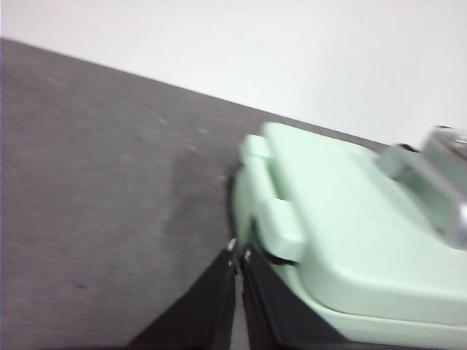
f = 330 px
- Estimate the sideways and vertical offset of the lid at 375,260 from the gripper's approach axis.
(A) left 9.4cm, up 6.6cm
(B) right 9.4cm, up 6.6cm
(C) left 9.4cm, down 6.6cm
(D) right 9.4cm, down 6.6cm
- (D) right 9.4cm, down 6.6cm
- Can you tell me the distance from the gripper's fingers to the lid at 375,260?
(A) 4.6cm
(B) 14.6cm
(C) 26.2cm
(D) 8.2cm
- (B) 14.6cm
